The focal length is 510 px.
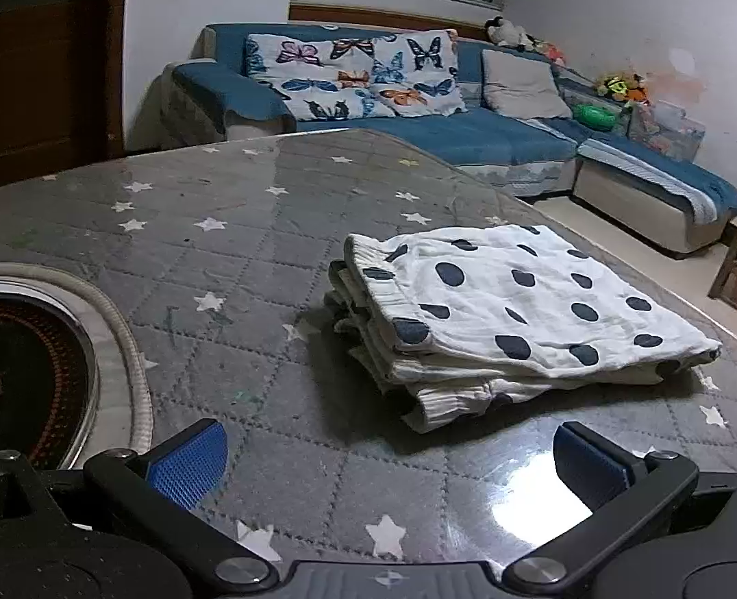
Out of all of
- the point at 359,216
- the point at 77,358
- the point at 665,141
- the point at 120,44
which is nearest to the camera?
the point at 77,358

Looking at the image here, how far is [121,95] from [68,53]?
37.9 cm

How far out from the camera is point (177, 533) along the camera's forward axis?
70 mm

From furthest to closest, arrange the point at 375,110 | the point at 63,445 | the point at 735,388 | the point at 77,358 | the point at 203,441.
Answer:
the point at 375,110, the point at 735,388, the point at 77,358, the point at 63,445, the point at 203,441

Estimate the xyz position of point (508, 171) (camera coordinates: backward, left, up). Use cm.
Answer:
(-223.7, -64.3, 59.0)

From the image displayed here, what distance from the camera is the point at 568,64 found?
3.145 meters

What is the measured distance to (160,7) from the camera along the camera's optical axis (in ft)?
5.764

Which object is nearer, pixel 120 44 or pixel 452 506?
pixel 452 506

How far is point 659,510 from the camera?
70 millimetres

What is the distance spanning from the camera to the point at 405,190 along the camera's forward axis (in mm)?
580

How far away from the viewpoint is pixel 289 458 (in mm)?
275

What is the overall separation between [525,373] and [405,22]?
3.132 metres

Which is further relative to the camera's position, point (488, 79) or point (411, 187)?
point (488, 79)

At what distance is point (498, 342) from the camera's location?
318 millimetres

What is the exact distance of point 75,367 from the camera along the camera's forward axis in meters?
0.290

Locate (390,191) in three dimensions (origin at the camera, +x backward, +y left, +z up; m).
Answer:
(-0.572, -0.024, 0.123)

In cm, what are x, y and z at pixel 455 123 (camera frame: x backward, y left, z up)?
(-231.0, -40.9, 84.4)

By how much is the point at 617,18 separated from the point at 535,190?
5.220ft

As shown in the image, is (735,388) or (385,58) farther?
(385,58)

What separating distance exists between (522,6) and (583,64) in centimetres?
72.2

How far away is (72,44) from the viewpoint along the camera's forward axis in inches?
70.12

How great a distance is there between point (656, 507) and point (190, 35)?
7.676ft

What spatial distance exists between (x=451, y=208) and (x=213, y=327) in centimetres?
31.7
